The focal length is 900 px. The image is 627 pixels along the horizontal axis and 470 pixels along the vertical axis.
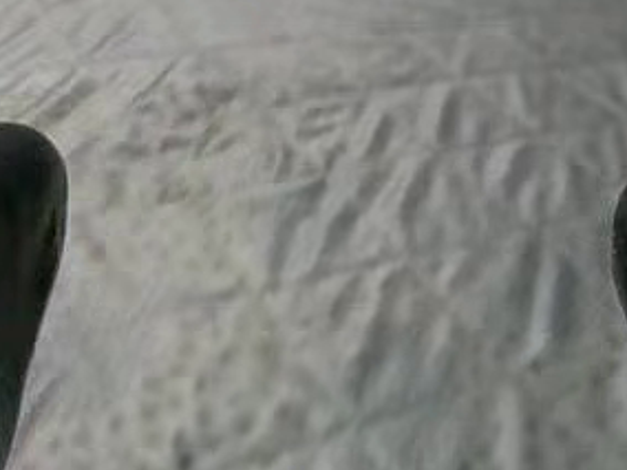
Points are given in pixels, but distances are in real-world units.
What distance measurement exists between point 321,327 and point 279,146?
0.175 metres

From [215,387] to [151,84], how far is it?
300mm

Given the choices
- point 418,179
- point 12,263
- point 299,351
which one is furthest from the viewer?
point 418,179

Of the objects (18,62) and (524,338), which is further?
(18,62)

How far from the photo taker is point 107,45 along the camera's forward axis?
2.280ft

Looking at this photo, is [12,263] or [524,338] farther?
[524,338]

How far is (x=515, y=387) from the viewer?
454mm

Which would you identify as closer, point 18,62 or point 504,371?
point 504,371

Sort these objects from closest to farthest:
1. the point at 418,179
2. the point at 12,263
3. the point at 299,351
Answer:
1. the point at 12,263
2. the point at 299,351
3. the point at 418,179

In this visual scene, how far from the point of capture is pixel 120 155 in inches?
22.57

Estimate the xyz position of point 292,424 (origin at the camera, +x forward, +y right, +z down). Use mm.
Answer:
(417, -10, 84)

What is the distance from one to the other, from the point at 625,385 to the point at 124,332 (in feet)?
0.829

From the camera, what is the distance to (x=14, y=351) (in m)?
0.088

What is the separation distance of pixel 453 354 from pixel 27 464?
0.692 ft

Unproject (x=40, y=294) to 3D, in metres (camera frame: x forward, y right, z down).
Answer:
(0.099, -0.030, 0.006)

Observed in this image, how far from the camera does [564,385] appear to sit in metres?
0.460

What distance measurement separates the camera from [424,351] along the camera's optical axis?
1.525ft

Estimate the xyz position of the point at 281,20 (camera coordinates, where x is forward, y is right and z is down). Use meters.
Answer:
(0.773, -0.029, -0.190)

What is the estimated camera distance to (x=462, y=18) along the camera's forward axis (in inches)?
32.54

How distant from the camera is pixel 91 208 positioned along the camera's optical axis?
0.525 m

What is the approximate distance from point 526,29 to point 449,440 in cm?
50.9

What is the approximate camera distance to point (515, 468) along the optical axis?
0.414 meters

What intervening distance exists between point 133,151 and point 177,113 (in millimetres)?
57
